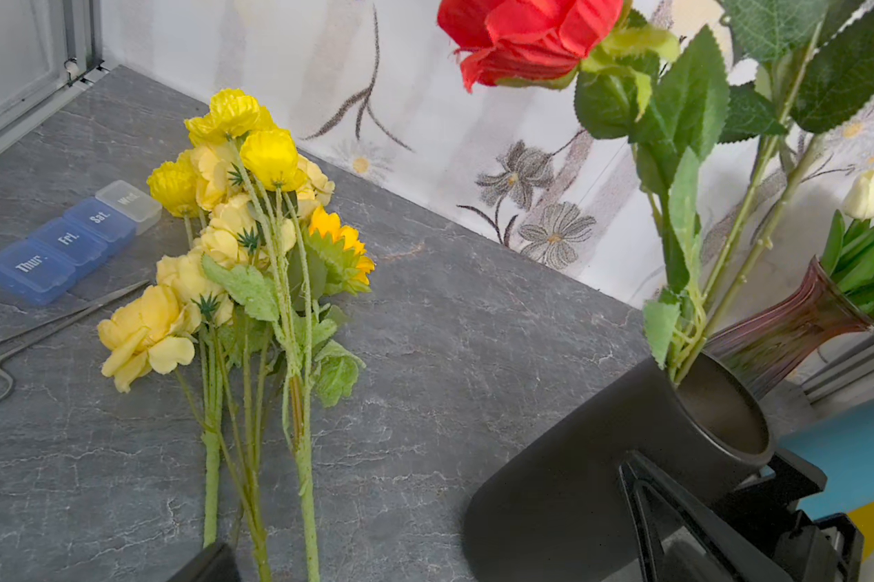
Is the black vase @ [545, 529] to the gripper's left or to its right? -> right
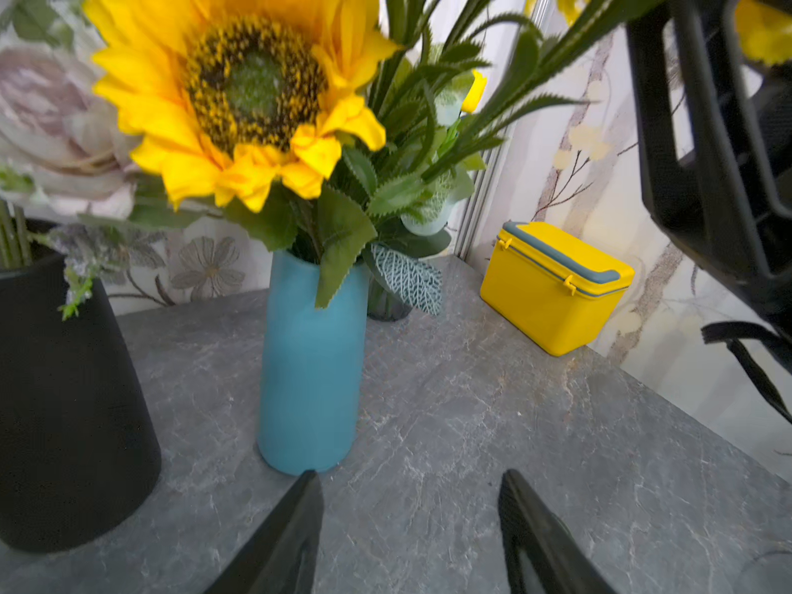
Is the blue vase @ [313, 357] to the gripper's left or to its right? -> left
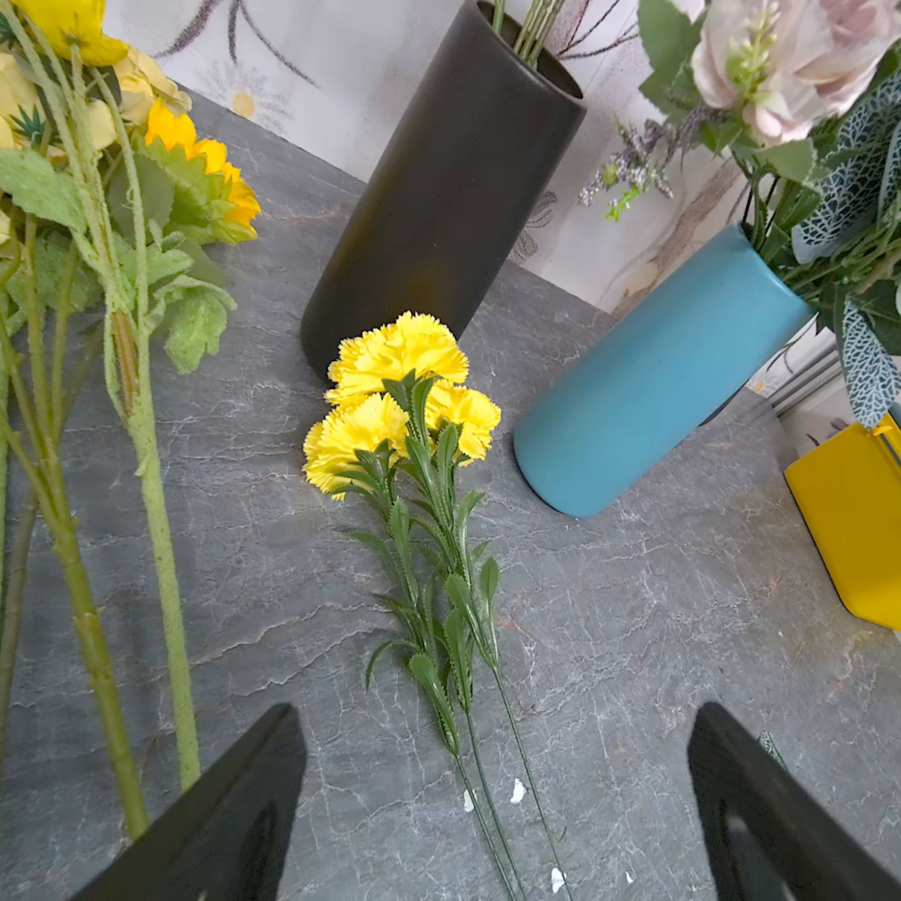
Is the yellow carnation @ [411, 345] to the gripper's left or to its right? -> left
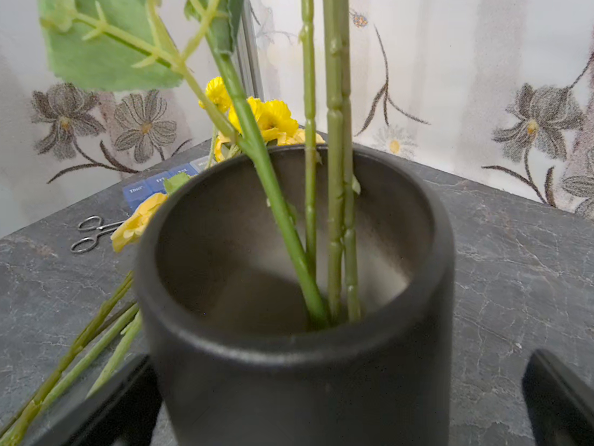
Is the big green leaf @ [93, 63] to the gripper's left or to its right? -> left
